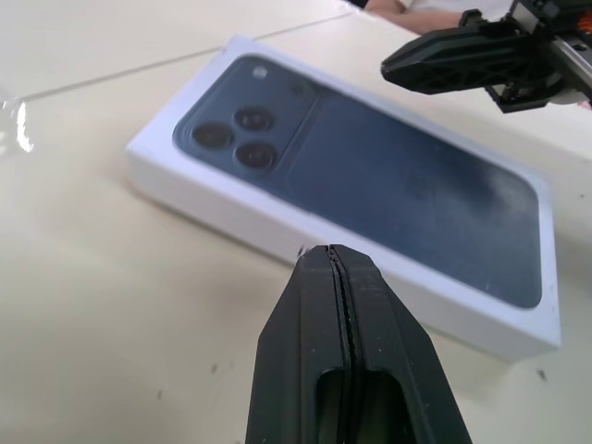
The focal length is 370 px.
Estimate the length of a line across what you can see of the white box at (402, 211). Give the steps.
True size ≈ 17.6 cm
Opposite edges: (168, 104), (556, 281)
Size in the image = sqrt((556 - 168)^2 + (281 - 104)^2) = 426 px
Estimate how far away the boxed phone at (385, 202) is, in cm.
15.3
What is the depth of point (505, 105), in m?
0.185
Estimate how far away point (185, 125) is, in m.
0.142
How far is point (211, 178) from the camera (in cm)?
13.3
